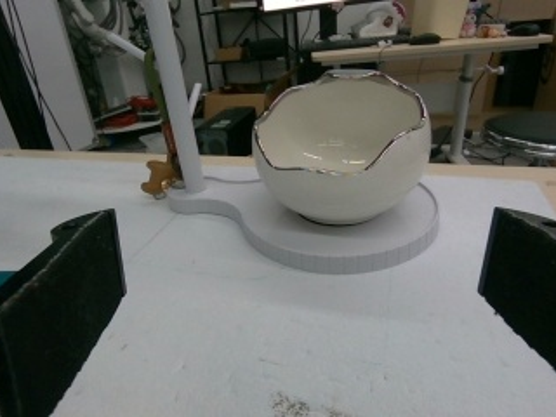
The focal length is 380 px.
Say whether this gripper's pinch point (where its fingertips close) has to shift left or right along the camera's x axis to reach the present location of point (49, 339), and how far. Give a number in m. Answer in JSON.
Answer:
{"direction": "left", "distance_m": 0.042}

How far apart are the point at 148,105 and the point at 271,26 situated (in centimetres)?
113.7

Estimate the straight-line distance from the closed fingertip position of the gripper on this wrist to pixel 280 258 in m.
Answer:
0.172

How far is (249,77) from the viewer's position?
123.30 inches

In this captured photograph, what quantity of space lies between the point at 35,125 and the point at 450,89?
1.946m

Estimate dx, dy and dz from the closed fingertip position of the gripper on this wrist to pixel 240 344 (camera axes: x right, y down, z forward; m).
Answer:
(-0.025, 0.073, 0.106)

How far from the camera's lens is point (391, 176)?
0.258m

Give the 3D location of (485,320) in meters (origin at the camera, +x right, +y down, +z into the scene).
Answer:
(0.119, 0.065, 0.222)

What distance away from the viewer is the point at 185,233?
1.092ft

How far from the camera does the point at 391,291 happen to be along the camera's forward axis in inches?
9.82

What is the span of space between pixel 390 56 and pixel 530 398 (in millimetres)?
1332

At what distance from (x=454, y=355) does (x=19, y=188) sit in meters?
0.507

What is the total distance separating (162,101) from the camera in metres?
0.344

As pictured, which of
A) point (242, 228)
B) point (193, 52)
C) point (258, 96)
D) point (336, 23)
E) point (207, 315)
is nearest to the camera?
point (207, 315)

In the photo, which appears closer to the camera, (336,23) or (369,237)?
(369,237)

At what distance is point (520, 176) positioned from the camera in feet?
1.333

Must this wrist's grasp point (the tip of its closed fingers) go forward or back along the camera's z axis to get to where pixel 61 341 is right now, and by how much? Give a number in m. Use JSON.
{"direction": "back", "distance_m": 0.048}

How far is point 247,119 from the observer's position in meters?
1.883

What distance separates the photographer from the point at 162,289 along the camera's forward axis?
0.878ft

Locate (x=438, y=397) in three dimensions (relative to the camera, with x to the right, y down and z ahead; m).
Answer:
(0.076, 0.090, 0.183)

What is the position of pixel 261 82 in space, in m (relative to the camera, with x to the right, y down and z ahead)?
(-0.133, -0.994, 2.971)

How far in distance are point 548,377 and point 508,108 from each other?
2442 mm

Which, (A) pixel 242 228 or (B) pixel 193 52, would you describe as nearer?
(A) pixel 242 228

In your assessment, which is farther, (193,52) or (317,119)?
(193,52)

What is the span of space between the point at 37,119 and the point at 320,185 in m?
1.385

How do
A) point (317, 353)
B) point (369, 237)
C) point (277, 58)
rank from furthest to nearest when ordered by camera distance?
point (277, 58)
point (369, 237)
point (317, 353)

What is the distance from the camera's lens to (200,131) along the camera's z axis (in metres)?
1.707
